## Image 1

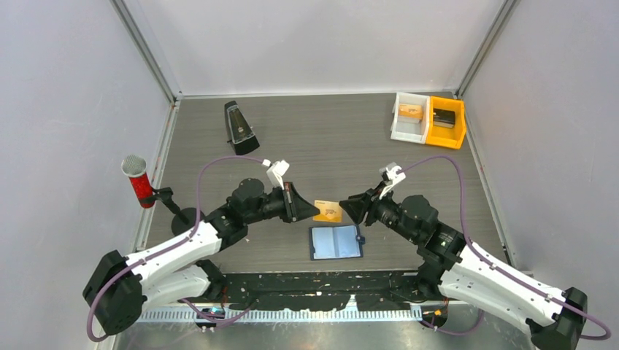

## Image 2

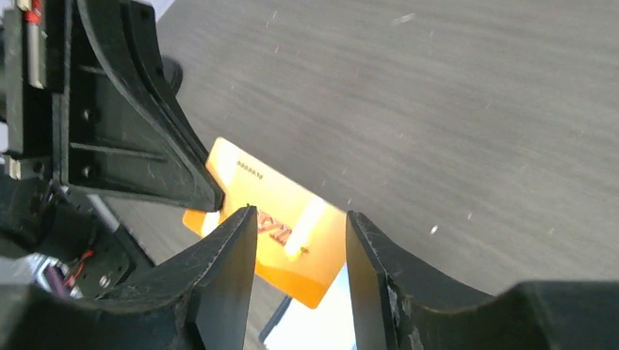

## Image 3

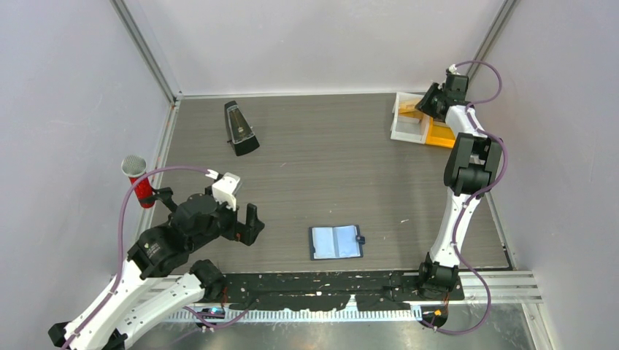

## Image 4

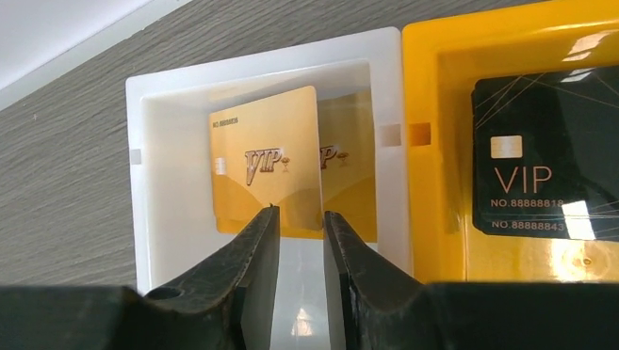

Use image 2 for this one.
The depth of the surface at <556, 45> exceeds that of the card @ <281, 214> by 15.4cm.
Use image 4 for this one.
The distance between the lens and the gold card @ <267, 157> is 16.6cm.
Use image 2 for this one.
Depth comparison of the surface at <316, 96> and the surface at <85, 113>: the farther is the surface at <316, 96>.
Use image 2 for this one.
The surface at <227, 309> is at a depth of 9.8cm.
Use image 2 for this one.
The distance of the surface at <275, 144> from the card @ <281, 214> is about 25.2cm.
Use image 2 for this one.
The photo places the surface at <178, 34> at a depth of 62.8cm.
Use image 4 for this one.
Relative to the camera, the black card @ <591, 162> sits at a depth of 14.7cm.
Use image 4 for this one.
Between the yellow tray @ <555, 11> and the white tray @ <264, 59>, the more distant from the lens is the white tray.
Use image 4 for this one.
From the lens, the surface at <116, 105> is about 29.1cm away.
